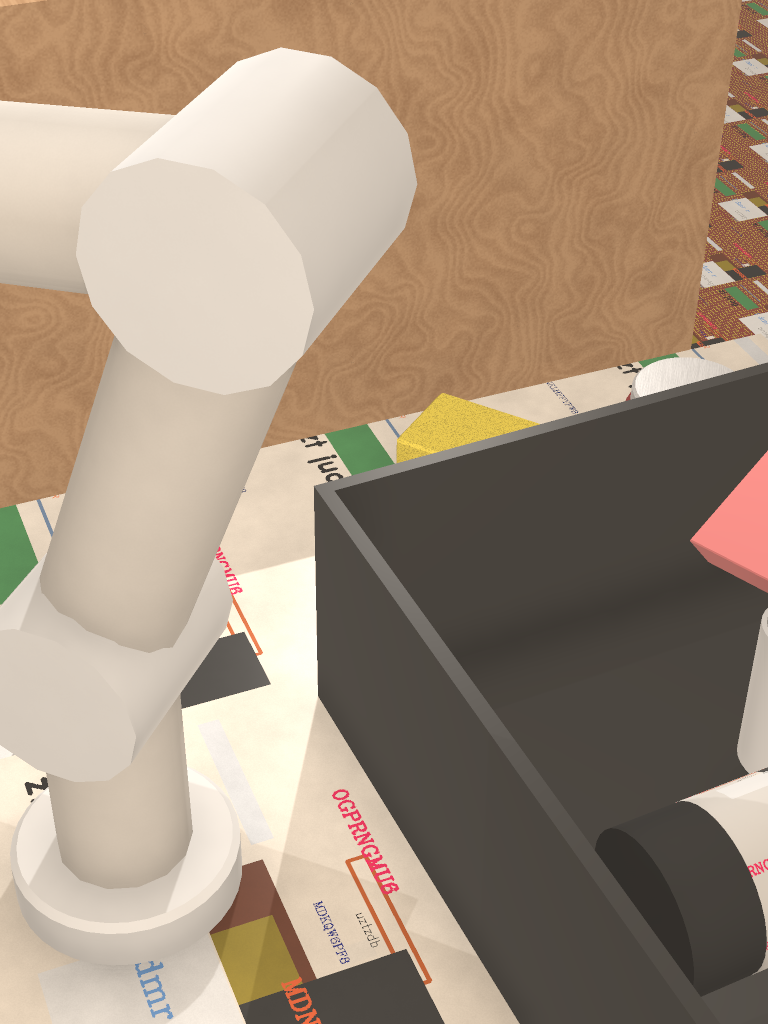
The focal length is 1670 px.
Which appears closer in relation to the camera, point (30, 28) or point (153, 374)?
point (153, 374)

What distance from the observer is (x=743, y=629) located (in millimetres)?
1121

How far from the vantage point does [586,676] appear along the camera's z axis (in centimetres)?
108.4

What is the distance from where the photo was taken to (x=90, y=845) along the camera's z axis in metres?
0.886

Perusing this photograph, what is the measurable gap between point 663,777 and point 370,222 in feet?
1.625

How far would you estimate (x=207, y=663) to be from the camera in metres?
1.094

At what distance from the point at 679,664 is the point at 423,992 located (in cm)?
30.6

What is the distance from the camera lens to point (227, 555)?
1.181m

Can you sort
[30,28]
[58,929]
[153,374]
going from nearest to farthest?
[153,374], [58,929], [30,28]

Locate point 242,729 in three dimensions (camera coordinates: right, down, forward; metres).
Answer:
(-0.089, 0.137, 1.047)

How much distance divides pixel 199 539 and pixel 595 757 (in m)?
0.381

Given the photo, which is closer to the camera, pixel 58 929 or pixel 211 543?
pixel 211 543

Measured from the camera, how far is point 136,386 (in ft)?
2.235

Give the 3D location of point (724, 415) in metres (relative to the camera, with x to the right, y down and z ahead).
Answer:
(0.219, -0.062, 1.071)

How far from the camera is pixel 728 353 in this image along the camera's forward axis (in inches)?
54.88

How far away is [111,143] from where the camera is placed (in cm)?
64.0

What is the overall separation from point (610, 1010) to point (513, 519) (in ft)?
1.174

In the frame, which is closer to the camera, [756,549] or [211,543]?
[211,543]

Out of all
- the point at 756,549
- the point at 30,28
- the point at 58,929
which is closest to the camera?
the point at 58,929

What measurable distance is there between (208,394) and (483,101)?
71.5 centimetres

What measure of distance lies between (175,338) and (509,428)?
0.640 m

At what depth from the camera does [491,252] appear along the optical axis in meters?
1.403

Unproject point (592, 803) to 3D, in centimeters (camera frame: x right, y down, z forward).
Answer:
(12.5, 17.4, 99.8)
